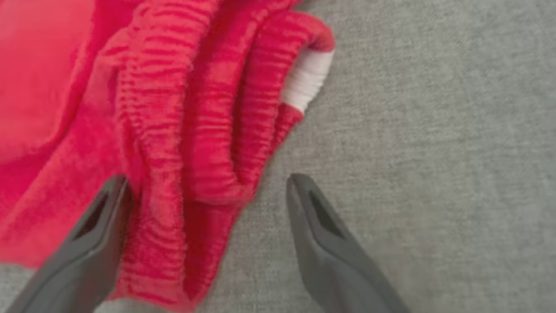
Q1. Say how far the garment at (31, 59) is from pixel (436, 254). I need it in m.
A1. 0.12 metres.

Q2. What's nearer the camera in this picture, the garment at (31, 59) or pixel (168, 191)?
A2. Pixel (168, 191).

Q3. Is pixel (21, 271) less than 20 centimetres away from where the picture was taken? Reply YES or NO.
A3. YES.

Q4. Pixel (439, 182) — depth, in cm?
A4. 10 centimetres.

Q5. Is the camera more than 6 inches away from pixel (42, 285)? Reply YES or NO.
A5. NO.

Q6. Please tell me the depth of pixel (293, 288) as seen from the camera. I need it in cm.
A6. 10 centimetres.

